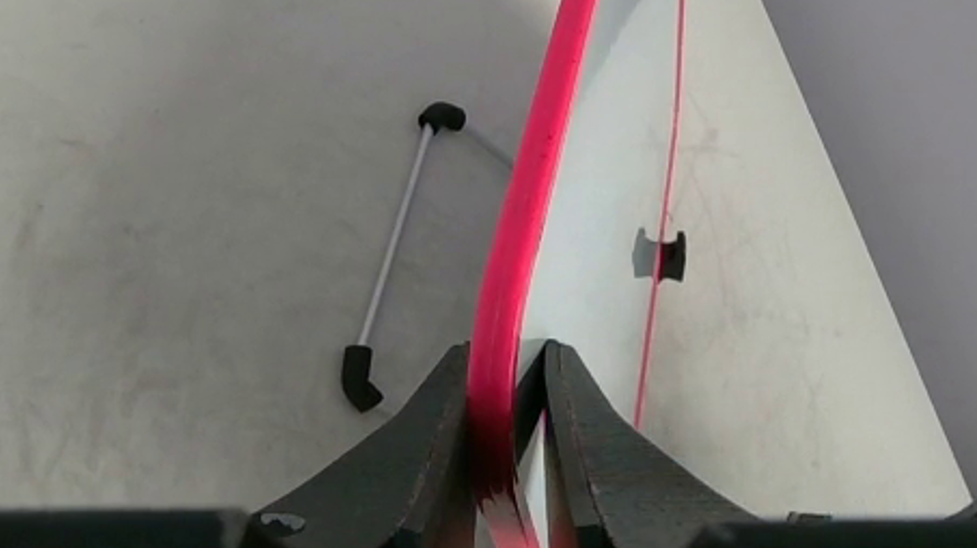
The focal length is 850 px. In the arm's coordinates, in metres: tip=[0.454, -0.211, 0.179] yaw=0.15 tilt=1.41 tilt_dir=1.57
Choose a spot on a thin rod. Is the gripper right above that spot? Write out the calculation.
Thin rod: at (391, 251)
Going straight down, the gripper lands at: (140, 501)
Gap right in the image ≈ 0.084 m
Gap up in the image ≈ 0.118 m
Image right, in the arm's axes = (cos(yaw), sin(yaw)) = (cos(0.15), sin(0.15)) = (0.989, 0.149)
Image up, in the arm's axes = (-sin(yaw), cos(yaw)) = (-0.149, 0.989)
Move = gap right × image right + gap up × image up = 0.084 × (0.989, 0.149) + 0.118 × (-0.149, 0.989) = (0.065, 0.129) m
New position = tip + move = (0.454, -0.211) + (0.065, 0.129) = (0.519, -0.082) m
Distance to move = √(0.065² + 0.129²) = 0.144 m
Lined up (within 0.02 m)? 0.144 ≥ 0.02, so no
